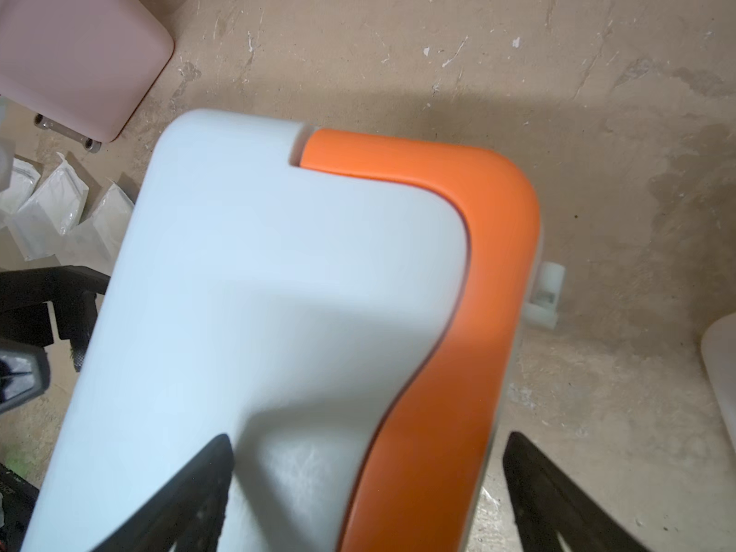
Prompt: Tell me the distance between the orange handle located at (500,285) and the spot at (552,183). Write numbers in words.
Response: seven inches

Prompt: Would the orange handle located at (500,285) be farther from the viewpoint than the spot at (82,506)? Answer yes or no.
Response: no

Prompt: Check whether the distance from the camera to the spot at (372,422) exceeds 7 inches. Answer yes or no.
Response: no

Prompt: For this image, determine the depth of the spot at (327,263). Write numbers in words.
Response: four inches

